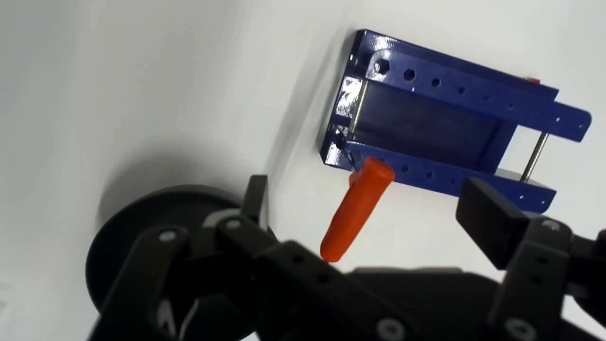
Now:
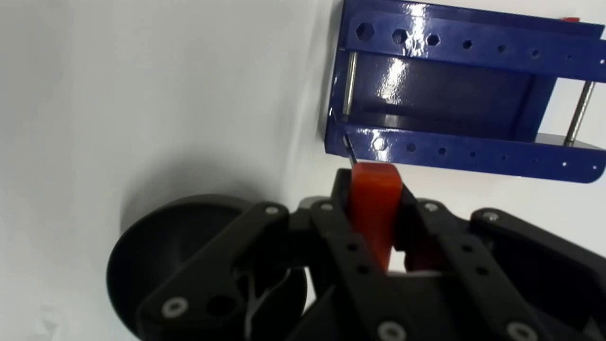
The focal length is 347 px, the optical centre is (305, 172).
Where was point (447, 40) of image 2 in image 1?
[446, 84]
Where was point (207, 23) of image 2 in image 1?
[230, 27]
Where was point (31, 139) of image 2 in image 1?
[20, 107]
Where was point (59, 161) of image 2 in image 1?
[48, 134]
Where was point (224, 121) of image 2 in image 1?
[229, 121]
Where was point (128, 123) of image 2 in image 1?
[131, 107]
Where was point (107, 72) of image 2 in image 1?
[119, 54]
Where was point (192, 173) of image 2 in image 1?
[188, 166]
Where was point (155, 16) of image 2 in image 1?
[180, 10]
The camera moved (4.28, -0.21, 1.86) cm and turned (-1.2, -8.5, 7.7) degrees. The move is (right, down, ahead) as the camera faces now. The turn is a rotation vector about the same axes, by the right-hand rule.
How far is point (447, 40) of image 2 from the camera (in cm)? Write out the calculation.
Match in image 1: (446, 84)
Lens distortion: small
Corrected for the turn = (446, 84) rotated by (1.2, 8.5, -7.7) degrees = (496, 46)
Disparity in x = 496 - 447 = 49 px
Pixels from centre = 496 - 305 = 191 px
Depth = (focal length × move right - pixels from centre × move ahead) / disparity = (347 × 4.28 - 191 × 1.86) / 49 = (1485.16 - 355.26) / 49 = 1129.9 / 49 = 23.1 cm
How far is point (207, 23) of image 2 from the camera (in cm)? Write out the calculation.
Match in image 1: (230, 27)
Lens distortion: small
Corrected for the turn = (230, 27) rotated by (1.2, 8.5, -7.7) degrees = (263, 30)
Disparity in x = 263 - 207 = 56 px
Pixels from centre = 263 - 305 = -42 px
Depth = (focal length × move right - pixels from centre × move ahead) / disparity = (347 × 4.28 - (-42) × 1.86) / 56 = (1485.16 - (-78.12)) / 56 = 1563.28 / 56 = 27.9 cm
